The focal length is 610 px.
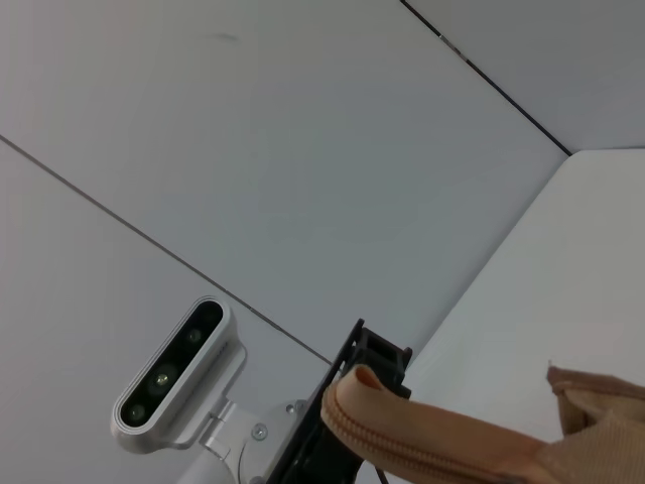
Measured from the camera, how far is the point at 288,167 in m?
0.720

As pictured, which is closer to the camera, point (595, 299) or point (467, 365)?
point (595, 299)

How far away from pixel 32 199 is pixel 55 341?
0.163 metres

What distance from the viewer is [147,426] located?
30.0 cm

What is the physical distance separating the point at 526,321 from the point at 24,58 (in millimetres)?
592

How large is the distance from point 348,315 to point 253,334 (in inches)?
4.70

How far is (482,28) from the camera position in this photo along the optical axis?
0.658 m

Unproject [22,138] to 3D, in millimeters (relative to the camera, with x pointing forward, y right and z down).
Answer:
(664, -330, -113)

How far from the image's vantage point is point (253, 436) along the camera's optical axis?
329 mm

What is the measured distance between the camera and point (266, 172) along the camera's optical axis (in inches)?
28.19

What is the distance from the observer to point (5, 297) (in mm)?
685

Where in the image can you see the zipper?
[403, 455]

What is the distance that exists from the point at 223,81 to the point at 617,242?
445mm

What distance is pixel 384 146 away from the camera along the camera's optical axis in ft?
2.420

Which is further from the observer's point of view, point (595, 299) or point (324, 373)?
point (324, 373)

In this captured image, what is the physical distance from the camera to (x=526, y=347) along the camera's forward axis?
60.1 centimetres

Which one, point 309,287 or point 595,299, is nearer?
point 595,299

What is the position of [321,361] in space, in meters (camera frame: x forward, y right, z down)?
(0.766, -0.009, 0.148)
